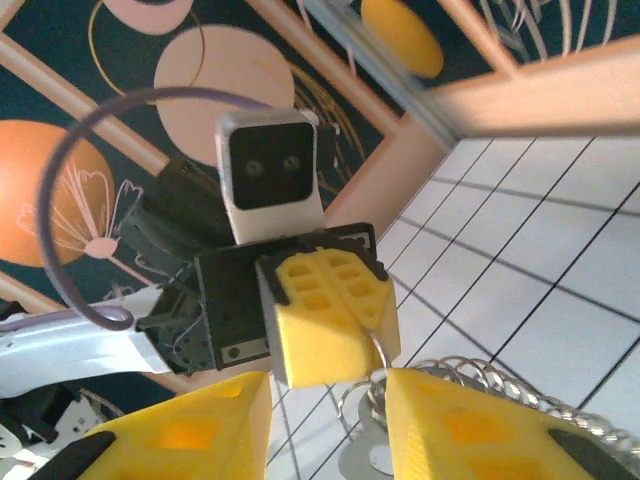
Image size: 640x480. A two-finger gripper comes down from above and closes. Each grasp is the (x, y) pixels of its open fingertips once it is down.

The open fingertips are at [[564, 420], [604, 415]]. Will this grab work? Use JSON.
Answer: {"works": false, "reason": "slips"}

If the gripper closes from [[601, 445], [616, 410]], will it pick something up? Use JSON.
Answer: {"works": false, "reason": "misses"}

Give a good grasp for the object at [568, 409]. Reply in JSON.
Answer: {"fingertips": [[568, 430], [581, 398]]}

